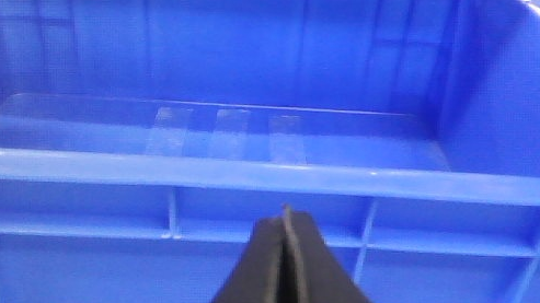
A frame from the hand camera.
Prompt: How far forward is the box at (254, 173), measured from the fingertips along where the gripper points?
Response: 53 mm

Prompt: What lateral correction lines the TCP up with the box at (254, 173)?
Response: 8 mm to the left

